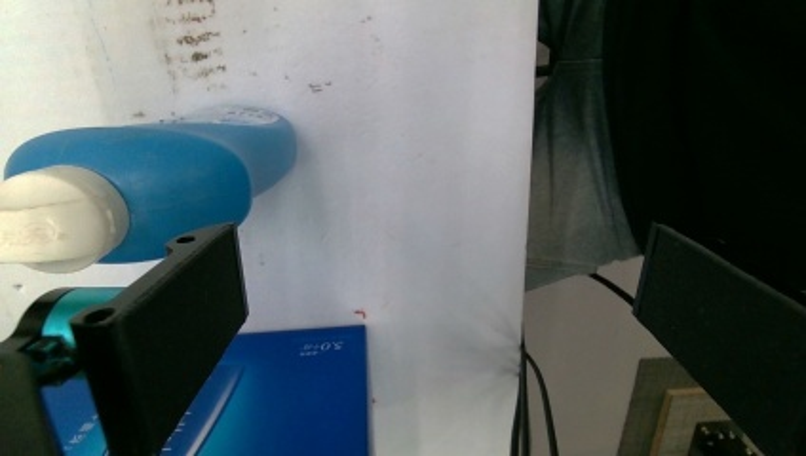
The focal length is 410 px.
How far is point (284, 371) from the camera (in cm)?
30.5
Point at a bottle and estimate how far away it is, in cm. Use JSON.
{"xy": [111, 189], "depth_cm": 13.3}
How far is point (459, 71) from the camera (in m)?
0.303
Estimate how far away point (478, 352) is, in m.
0.387
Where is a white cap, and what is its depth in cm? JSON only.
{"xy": [63, 206], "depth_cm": 12.0}
